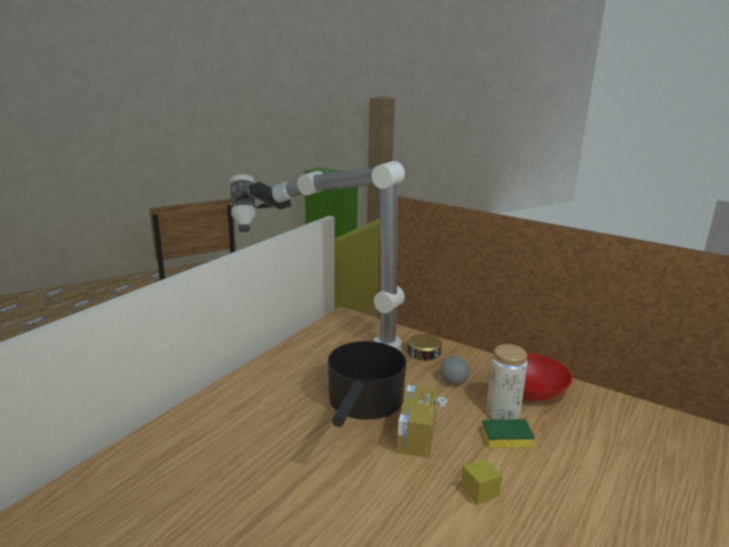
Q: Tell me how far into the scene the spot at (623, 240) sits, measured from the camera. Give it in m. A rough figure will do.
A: 1.4 m
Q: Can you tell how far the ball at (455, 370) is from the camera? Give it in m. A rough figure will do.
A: 1.3 m
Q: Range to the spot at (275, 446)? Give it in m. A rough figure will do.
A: 1.1 m
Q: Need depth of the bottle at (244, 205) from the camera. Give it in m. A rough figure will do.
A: 1.6 m
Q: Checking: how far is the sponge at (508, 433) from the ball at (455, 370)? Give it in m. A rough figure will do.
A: 0.2 m
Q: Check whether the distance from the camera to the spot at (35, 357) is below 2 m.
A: yep
